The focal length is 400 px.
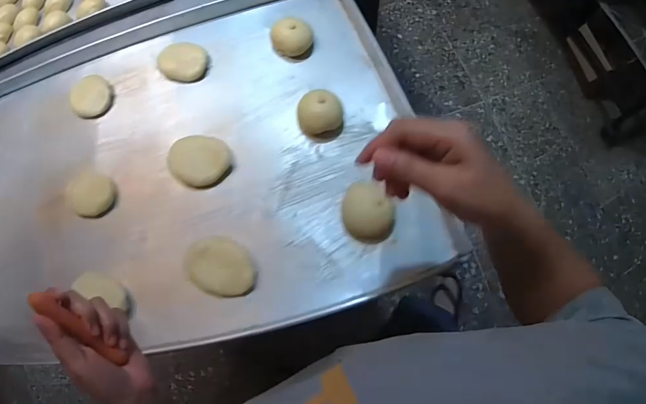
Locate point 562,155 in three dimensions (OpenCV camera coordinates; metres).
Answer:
(0.965, -0.136, 1.400)

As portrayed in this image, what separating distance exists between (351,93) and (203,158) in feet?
0.66

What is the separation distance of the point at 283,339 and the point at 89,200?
0.95m

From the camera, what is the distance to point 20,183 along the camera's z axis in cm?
45.4

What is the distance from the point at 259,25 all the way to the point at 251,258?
1.077ft

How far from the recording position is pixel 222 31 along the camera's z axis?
20.63 inches

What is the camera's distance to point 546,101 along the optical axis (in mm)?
1457

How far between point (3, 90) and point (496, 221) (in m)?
0.74

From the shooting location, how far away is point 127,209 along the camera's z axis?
449mm

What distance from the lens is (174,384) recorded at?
1.27 m

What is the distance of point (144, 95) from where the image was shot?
49.4cm

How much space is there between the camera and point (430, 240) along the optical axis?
1.449 feet

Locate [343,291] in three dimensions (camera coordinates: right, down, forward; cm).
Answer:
(2.3, 9.8, 43.1)

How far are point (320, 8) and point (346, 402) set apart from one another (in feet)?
1.67

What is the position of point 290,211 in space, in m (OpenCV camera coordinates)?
(-0.036, 0.011, 0.457)

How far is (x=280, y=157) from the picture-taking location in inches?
18.62

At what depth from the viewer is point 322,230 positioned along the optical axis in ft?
1.47
